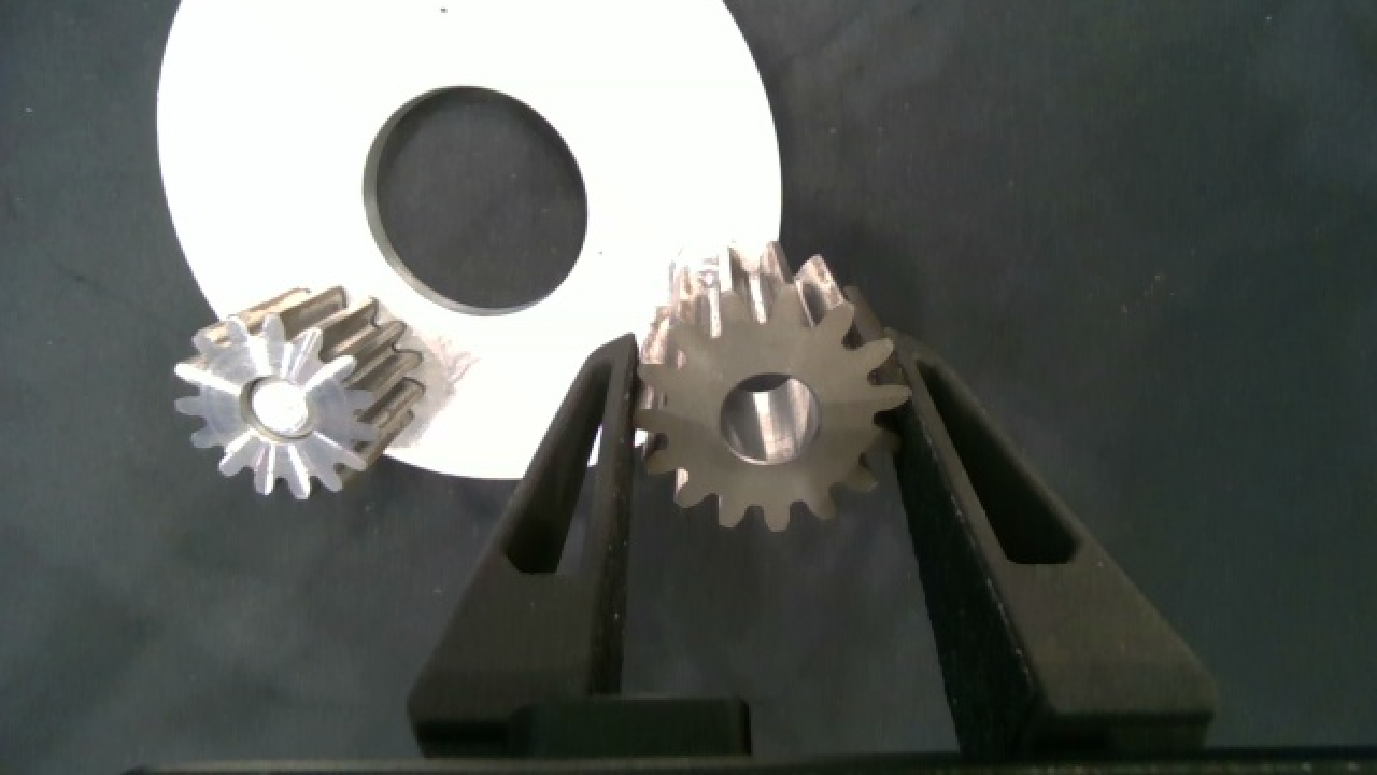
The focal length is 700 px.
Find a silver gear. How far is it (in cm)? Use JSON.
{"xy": [297, 369], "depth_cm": 14.0}
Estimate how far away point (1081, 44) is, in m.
0.15
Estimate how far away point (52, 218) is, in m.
0.16
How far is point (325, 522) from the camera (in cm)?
19.4
